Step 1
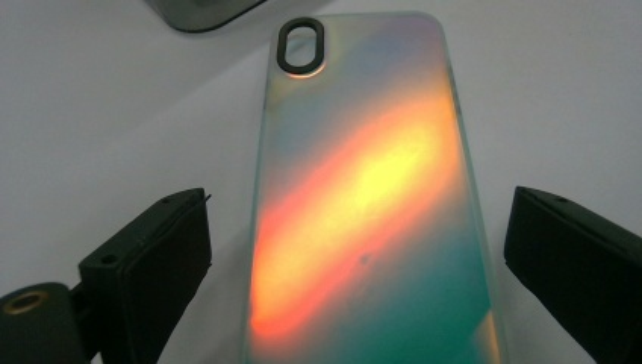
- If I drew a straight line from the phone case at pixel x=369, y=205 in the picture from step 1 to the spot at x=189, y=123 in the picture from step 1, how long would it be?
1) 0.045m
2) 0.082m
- 2
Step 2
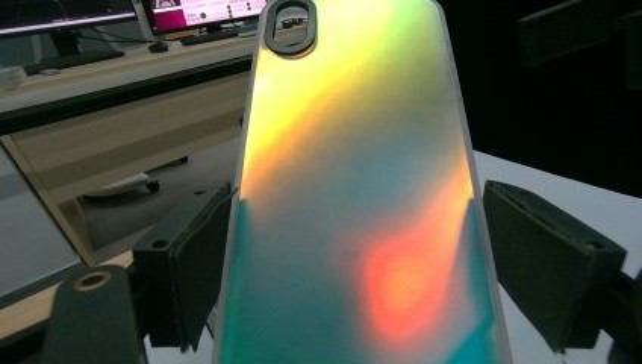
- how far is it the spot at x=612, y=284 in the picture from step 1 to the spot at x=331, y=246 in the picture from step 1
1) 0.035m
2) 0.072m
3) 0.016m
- 2
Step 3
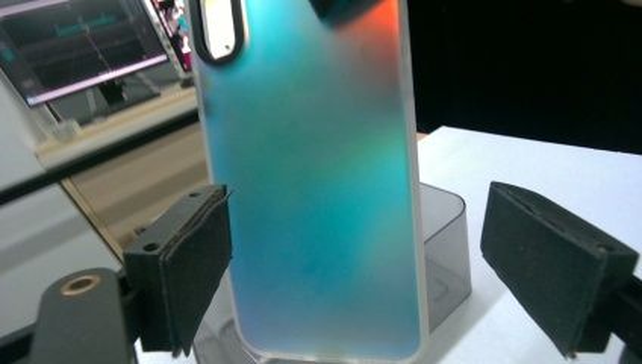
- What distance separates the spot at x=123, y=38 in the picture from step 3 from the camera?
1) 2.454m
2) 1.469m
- 2
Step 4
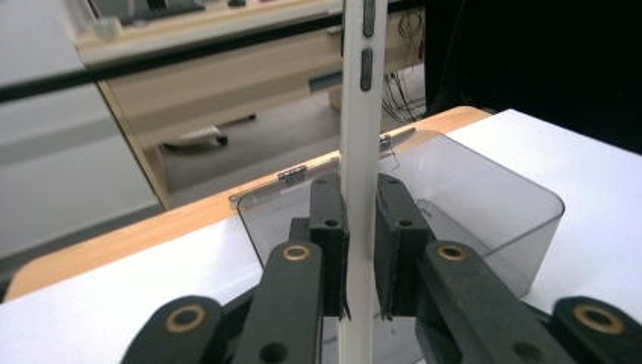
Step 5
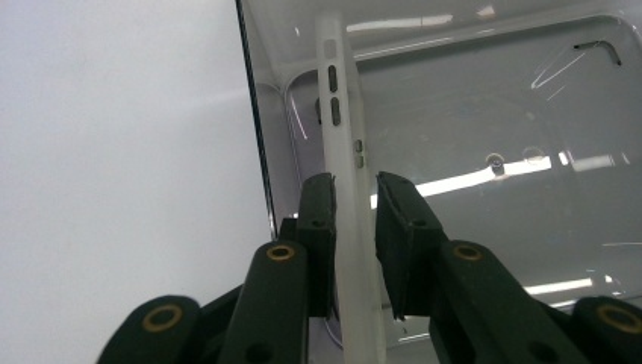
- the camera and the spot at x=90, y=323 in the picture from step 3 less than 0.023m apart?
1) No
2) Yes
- 1
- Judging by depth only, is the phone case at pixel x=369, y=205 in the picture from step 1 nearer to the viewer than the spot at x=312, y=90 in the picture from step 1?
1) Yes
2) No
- 1
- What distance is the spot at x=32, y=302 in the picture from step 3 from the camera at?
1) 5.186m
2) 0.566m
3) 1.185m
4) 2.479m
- 3
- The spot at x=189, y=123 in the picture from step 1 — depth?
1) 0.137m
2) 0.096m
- 1
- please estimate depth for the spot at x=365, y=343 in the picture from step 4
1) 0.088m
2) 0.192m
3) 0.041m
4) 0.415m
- 1
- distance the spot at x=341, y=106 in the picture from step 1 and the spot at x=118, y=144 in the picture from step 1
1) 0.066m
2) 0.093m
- 2
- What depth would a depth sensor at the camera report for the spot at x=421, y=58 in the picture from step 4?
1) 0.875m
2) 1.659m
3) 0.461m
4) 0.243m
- 2
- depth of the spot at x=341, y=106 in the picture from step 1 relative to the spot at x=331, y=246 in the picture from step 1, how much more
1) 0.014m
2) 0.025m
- 2
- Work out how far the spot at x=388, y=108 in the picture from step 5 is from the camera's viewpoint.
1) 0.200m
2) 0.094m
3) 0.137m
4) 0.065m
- 1
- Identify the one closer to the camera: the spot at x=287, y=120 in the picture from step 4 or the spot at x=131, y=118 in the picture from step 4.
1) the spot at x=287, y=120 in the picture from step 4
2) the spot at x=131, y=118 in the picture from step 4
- 2
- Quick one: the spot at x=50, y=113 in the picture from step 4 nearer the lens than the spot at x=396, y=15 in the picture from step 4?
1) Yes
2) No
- 1
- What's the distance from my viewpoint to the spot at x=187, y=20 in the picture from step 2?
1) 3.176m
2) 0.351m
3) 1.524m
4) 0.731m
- 3
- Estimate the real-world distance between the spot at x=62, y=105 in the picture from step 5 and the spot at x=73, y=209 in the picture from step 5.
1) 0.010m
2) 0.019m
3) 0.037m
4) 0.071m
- 4
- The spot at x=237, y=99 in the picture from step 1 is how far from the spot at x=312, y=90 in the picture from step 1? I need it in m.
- 0.033m
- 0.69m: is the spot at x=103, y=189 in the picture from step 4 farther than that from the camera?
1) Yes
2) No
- 1
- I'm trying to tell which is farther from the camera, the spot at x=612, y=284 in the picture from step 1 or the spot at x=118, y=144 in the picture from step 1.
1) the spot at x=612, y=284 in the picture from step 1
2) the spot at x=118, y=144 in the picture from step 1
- 2
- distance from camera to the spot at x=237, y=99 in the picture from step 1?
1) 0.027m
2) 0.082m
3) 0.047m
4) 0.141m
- 4
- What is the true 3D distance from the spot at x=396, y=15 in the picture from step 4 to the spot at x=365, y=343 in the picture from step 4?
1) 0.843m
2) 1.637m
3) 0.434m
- 2
